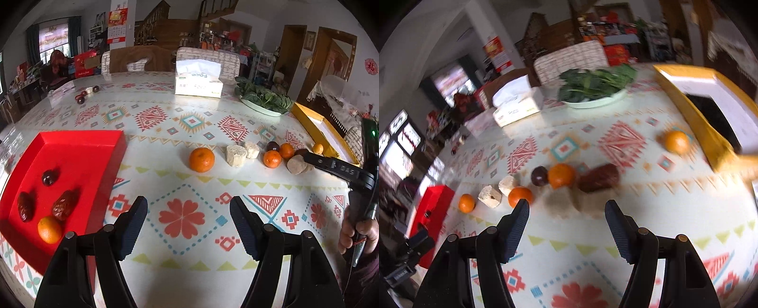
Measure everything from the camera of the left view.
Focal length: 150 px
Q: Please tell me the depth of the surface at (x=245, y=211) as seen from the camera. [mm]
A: About 87 millimeters from the camera.
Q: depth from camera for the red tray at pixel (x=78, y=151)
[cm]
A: The red tray at pixel (x=78, y=151) sits about 21.0 centimeters away.
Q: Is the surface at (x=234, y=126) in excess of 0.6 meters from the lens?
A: No
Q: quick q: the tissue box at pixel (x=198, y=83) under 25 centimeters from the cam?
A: No
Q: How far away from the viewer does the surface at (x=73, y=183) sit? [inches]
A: Depth: 6.6 inches.
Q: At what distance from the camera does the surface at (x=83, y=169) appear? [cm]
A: Maybe 18.9 centimeters.
